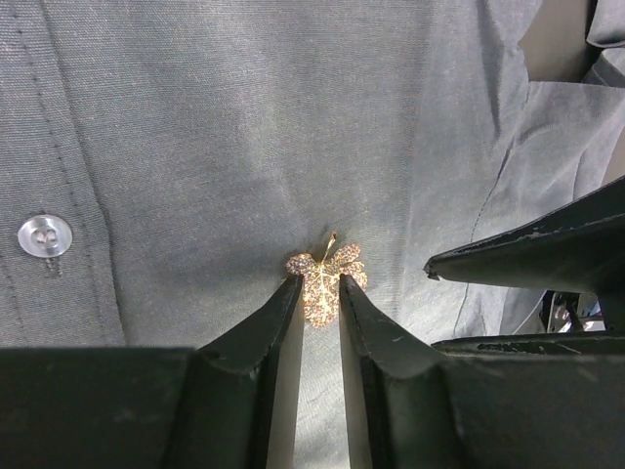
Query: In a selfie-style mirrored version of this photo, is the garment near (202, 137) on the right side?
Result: yes
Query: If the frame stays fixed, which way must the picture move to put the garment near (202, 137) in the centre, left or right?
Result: right
